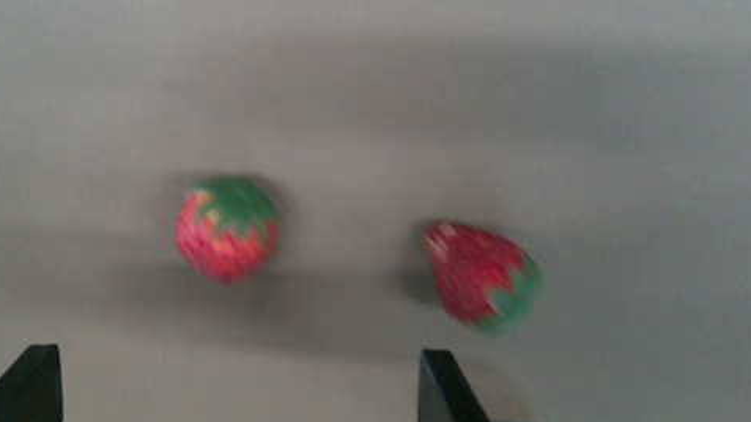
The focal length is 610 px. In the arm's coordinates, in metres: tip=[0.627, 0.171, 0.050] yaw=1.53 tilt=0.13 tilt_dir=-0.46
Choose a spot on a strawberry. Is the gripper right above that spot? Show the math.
Strawberry: at (224, 235)
Spot straight below the gripper: (261, 275)
Error right in the image: about -0.008 m
Error up in the image: about 0.027 m
Image right, in the arm's axes = (cos(yaw), sin(yaw)) = (cos(1.53), sin(1.53)) = (0.041, 0.999)
Image up, in the arm's axes = (-sin(yaw), cos(yaw)) = (-0.999, 0.041)
Move = error right * image right + error up * image up = -0.008 * (0.041, 0.999) + 0.027 * (-0.999, 0.041) = (-0.027, -0.007) m
New position = tip + move = (0.627, 0.171) + (-0.027, -0.007) = (0.600, 0.164) m
Distance to move = sqrt((-0.027)^2 + (-0.007)^2) = 0.028 m
Lined up (within 0.02 m)? 0.028 >= 0.02, so no
